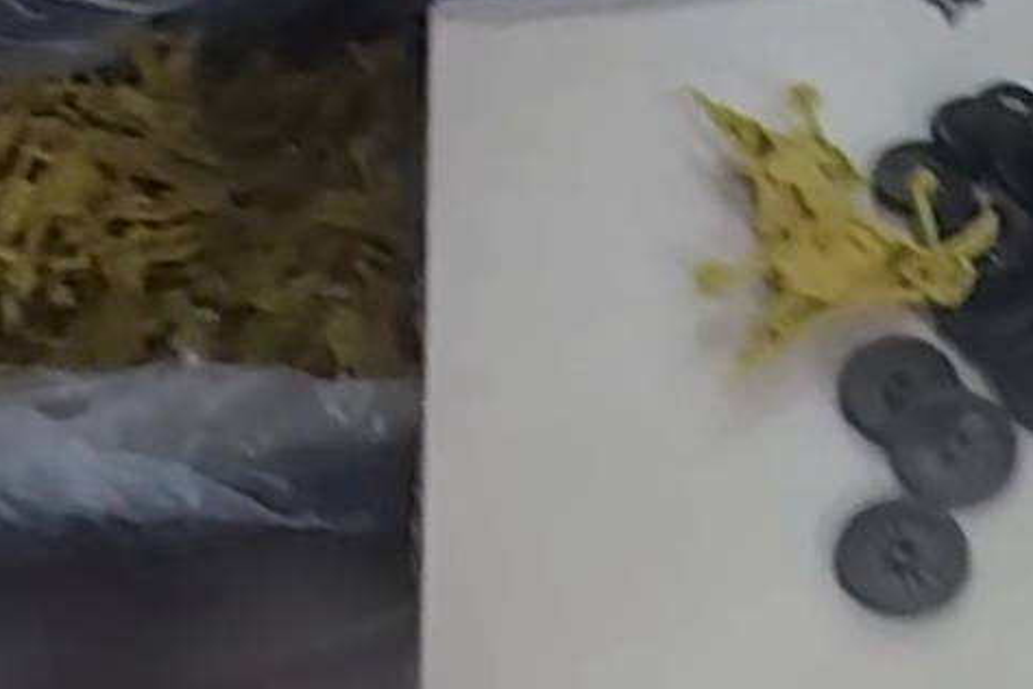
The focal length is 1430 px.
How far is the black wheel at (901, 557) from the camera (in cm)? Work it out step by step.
Opposite edges: (831, 557), (970, 557)
Physical size ~ 4.1 cm
Apparent size = 970 - 831 = 139 px
Distance = focal length * physical size / apparent size = 1430 * 4.1 / 139 = 42.2 cm
